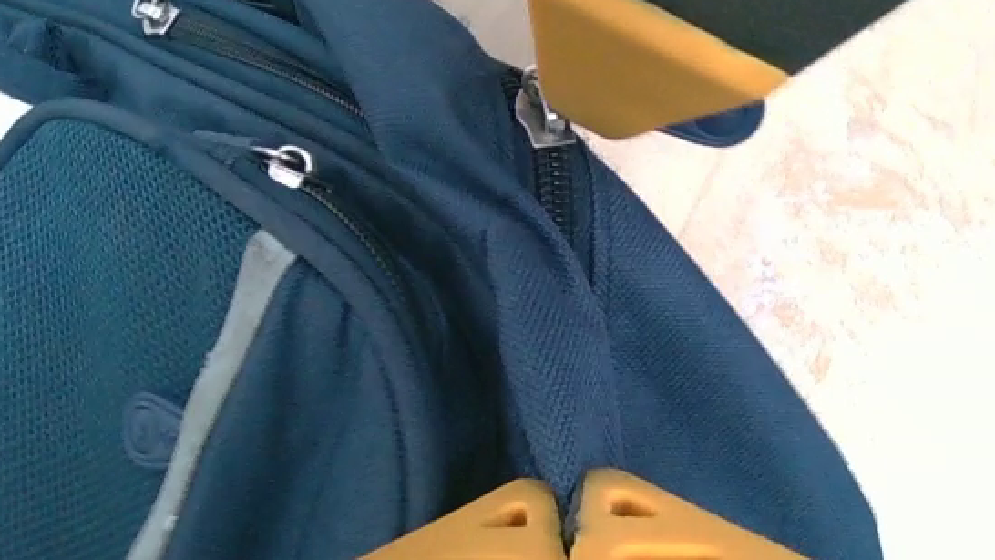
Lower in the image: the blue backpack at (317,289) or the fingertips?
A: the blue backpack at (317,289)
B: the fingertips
B
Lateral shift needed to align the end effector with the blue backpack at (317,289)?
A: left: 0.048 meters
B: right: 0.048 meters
A
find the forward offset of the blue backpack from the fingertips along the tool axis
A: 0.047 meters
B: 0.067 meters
A
